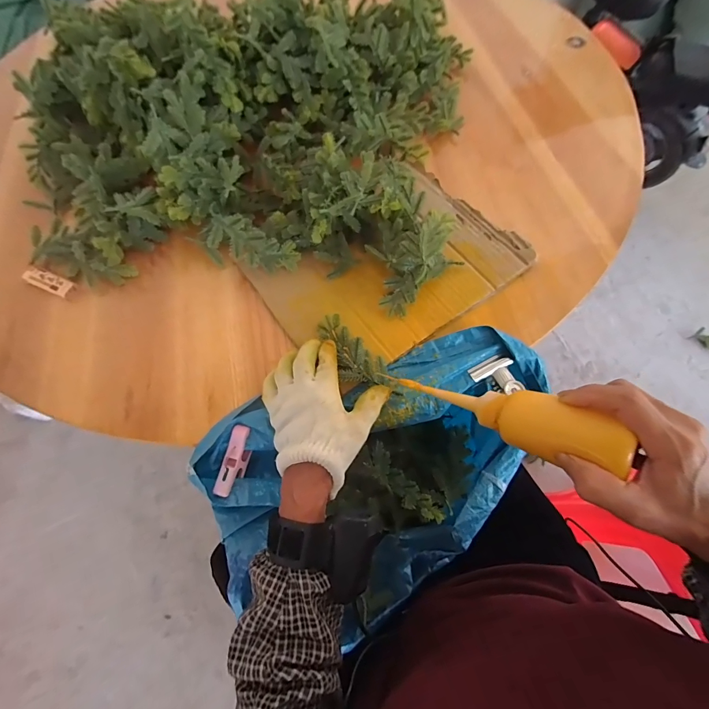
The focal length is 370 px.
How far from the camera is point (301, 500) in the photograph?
318 millimetres

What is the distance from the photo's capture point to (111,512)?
1050 millimetres

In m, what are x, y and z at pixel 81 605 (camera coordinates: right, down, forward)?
(-0.720, 0.662, 0.962)

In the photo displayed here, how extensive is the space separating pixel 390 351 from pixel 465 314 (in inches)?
4.01

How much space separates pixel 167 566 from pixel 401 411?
97.5 cm

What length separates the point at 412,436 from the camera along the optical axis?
504 millimetres

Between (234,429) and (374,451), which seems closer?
(234,429)

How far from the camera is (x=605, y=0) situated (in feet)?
2.97

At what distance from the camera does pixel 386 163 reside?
0.46 metres

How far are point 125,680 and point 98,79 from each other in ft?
4.07

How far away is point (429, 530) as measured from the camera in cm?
42.9

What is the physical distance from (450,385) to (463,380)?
0.61 inches

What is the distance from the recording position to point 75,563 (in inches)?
39.60

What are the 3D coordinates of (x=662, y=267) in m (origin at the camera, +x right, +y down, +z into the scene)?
(1.063, -0.300, 1.260)

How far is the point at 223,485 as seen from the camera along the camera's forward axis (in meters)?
0.36

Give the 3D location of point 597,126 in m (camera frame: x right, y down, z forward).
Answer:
(0.365, -0.342, 0.548)

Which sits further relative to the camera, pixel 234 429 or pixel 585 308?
pixel 585 308

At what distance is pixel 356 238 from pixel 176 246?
10.08 inches

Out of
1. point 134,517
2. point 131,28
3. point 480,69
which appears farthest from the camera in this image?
point 134,517

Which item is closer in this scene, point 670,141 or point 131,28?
point 131,28

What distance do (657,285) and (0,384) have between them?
1676mm

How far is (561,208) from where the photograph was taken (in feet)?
1.57

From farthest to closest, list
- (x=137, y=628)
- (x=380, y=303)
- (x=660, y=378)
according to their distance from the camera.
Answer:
(x=660, y=378) > (x=137, y=628) > (x=380, y=303)
